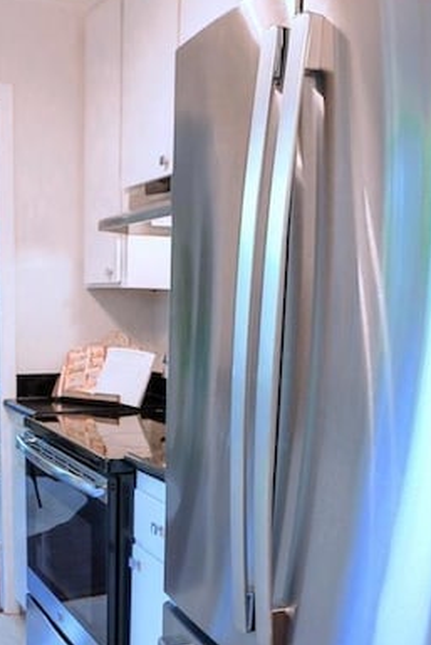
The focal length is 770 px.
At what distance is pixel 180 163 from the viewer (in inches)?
60.7

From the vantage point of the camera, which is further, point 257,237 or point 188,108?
point 188,108

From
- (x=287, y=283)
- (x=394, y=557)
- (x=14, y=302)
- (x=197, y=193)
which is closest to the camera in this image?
(x=394, y=557)

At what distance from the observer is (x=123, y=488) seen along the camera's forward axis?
202 centimetres

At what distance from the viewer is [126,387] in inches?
117

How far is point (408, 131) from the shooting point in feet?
3.35

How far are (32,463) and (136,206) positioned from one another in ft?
3.23

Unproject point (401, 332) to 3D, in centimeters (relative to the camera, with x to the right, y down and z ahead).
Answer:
(23, 2, 100)

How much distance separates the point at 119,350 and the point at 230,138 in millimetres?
1795

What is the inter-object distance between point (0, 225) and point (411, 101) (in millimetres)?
2366

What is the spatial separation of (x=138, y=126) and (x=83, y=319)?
0.85 m

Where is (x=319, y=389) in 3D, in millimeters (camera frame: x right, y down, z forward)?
(146, 101, 1113)

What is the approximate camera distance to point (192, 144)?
4.90 feet

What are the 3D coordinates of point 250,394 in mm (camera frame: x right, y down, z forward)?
(53, 118, 1211)

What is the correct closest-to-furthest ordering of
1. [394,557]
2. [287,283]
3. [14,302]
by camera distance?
[394,557], [287,283], [14,302]

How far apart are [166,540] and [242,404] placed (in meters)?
0.52

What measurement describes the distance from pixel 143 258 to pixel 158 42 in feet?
2.25

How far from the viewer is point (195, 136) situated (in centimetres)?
148

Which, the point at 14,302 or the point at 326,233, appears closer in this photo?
the point at 326,233

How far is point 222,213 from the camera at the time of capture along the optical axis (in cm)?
137

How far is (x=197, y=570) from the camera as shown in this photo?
1450 millimetres

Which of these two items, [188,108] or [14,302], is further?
[14,302]

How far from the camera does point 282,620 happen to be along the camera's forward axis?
1.16 m
